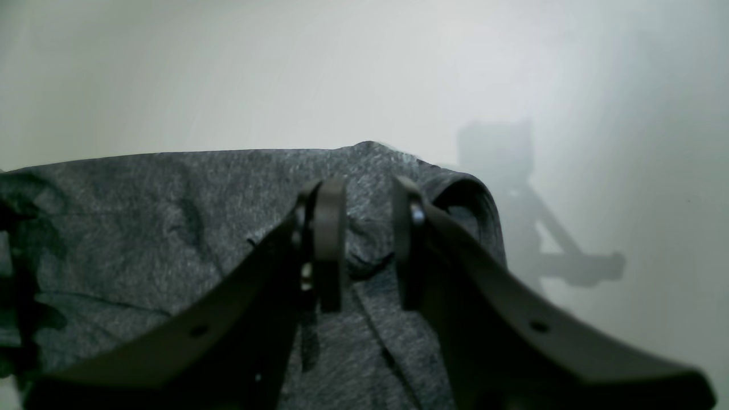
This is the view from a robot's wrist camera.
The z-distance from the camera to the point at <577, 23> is 20.1 centimeters.
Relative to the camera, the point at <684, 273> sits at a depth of 17.9 centimeters.
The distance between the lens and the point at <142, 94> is 24.6 centimeters.
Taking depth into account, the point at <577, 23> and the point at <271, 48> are 21.2 centimeters apart.
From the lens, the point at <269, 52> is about 23.4 centimeters away.
